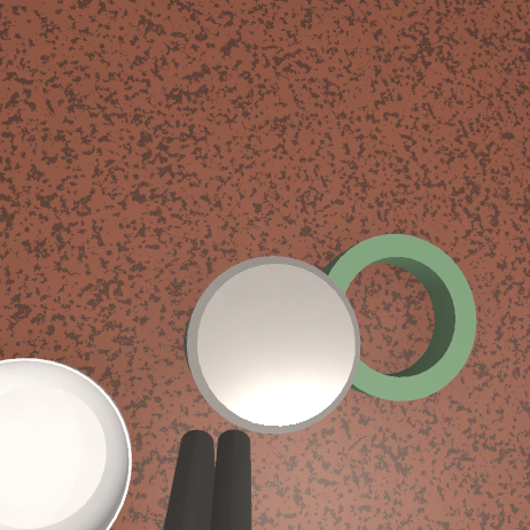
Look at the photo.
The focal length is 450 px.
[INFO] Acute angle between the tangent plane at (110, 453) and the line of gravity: 60°
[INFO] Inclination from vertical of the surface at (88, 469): 90°
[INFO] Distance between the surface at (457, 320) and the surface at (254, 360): 17 cm
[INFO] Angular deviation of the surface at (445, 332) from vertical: 0°
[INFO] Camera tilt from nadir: 14°
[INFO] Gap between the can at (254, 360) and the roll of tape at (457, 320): 1 cm
